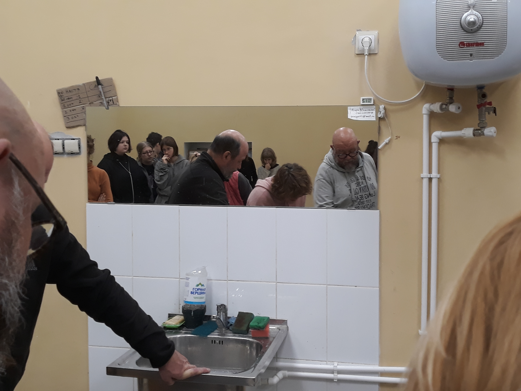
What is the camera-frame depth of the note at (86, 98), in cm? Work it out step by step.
Edge pixels: (61, 108), (116, 95)
Actual size across the view ≈ 24.3 cm
Size in pixels = √((116 − 61)² + (108 − 95)²) = 57 px
Focal length ≈ 410 px
Depth = focal length × actual size / size in pixels = 410 × 24.3 / 57 = 174.8 cm
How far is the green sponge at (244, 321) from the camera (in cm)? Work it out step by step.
Edge pixels: (246, 312), (238, 333)
Actual size across the view ≈ 8.9 cm
Size in pixels = √((246 − 238)² + (333 − 312)²) = 22 px
Depth = focal length × actual size / size in pixels = 410 × 8.9 / 22 = 165.9 cm
